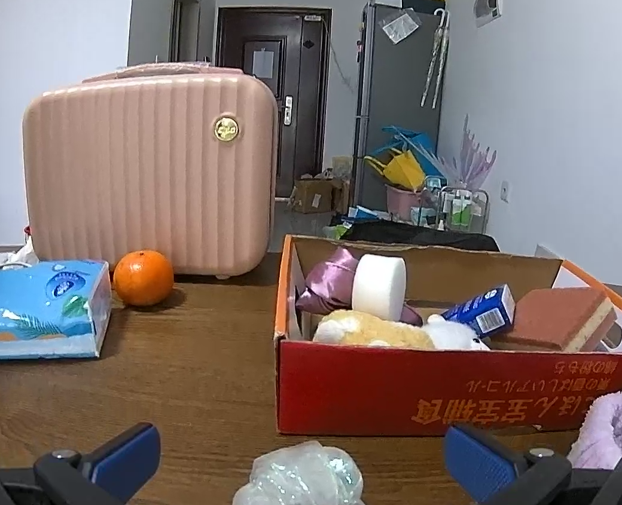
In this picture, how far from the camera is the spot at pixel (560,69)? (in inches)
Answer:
I'd say 52.6 in.
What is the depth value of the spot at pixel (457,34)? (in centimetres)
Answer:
Maybe 247.0 cm.
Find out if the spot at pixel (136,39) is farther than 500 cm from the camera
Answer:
nope
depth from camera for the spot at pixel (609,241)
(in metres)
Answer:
Approximately 1.076 m.
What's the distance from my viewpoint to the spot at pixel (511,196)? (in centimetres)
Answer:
176.9 cm from the camera.
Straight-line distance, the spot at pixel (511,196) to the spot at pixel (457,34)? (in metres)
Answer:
The distance is about 1.338 m.
